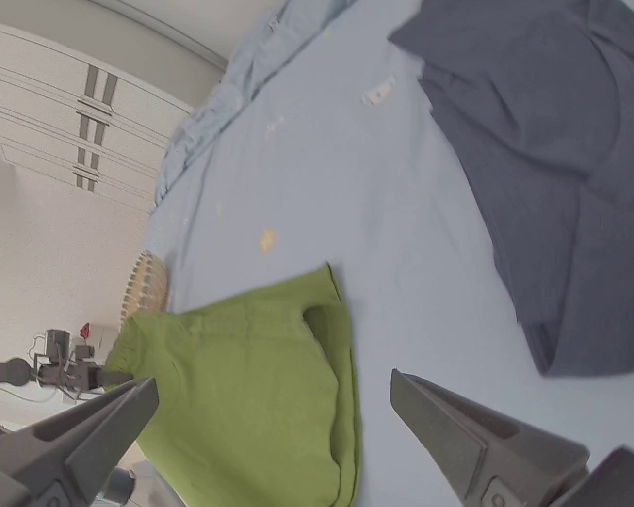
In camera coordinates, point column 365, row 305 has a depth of 0.21 meters.
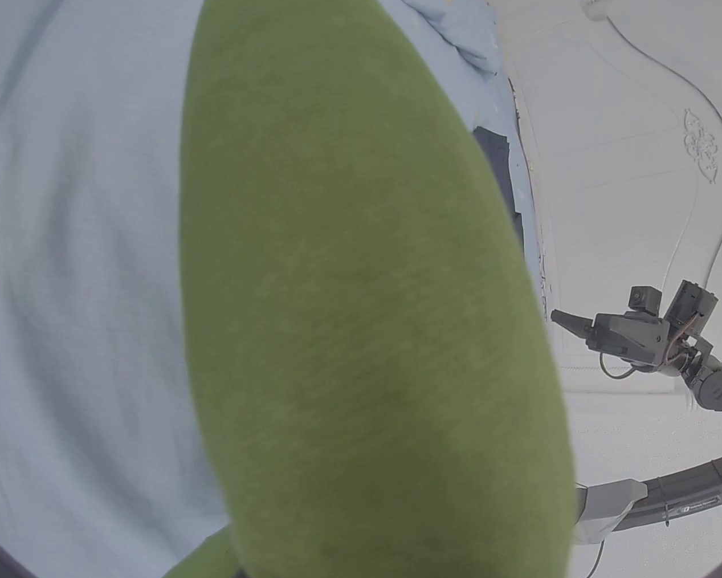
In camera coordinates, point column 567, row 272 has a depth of 0.77 meters.
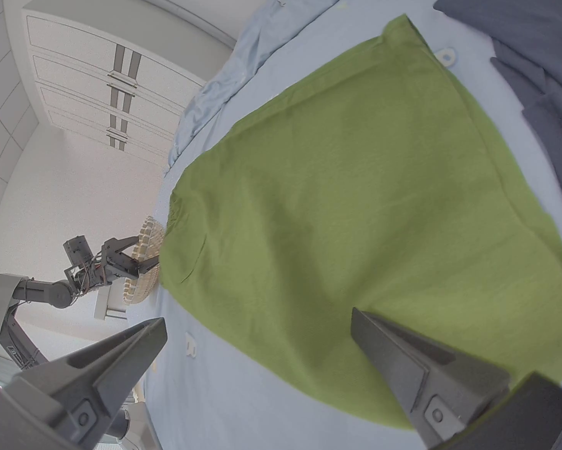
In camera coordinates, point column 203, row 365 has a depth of 0.21 meters.
